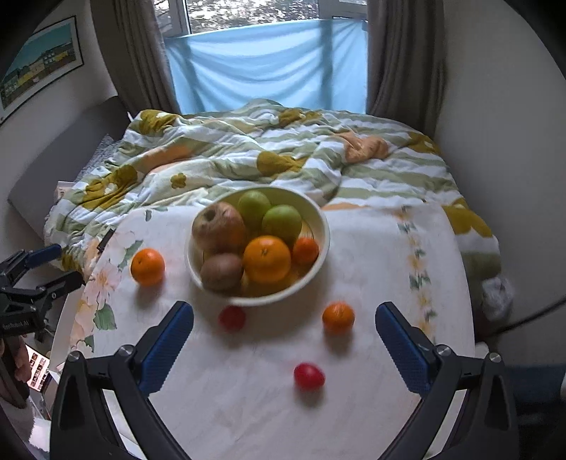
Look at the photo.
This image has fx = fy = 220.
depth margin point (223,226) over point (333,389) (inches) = 2.4
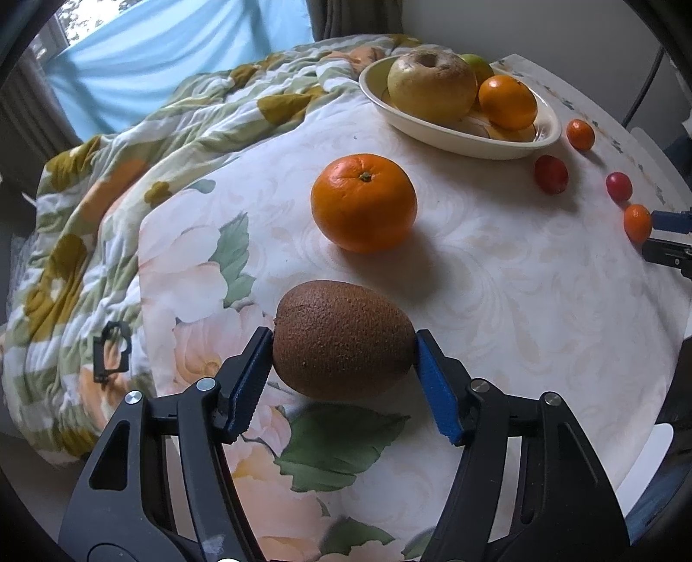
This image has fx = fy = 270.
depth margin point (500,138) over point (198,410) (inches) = 5.2
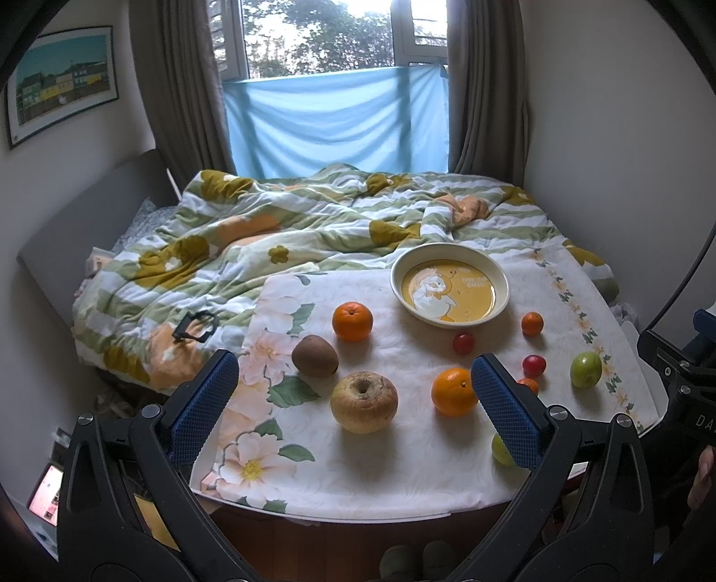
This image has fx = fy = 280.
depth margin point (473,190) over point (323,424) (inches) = 34.4
